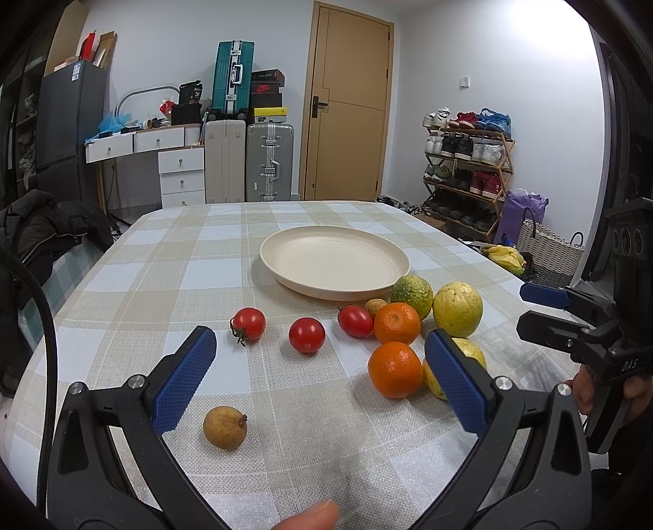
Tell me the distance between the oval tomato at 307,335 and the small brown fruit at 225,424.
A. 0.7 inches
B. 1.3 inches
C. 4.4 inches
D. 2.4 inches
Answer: C
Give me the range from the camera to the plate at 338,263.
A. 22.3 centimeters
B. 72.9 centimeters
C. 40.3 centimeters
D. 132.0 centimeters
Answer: C
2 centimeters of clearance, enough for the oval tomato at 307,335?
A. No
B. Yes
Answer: A
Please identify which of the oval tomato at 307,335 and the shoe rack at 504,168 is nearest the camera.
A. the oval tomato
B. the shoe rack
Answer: A
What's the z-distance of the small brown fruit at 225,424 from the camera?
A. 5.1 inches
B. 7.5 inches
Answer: A
